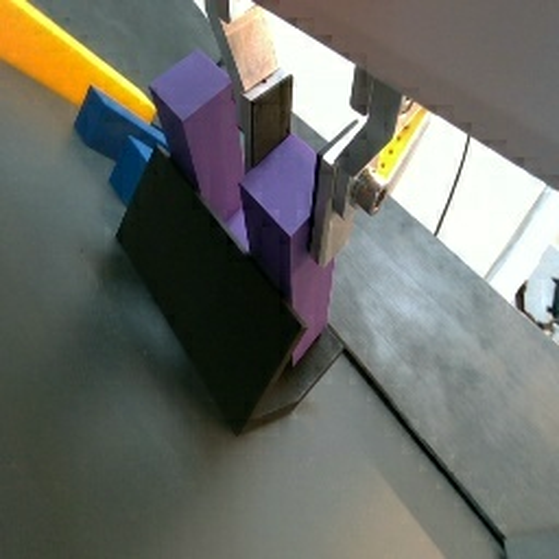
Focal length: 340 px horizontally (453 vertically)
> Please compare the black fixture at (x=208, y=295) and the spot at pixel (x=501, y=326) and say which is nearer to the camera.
The closer one is the black fixture at (x=208, y=295).
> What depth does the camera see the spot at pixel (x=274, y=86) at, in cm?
Roughly 12.8 cm from the viewpoint.
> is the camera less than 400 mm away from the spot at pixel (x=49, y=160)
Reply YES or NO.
YES
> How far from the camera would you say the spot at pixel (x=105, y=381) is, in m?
The camera is 0.123 m from the spot at pixel (x=105, y=381).
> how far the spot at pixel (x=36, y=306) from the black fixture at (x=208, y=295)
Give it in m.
0.070 m
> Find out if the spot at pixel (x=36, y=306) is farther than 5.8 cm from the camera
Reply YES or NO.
YES
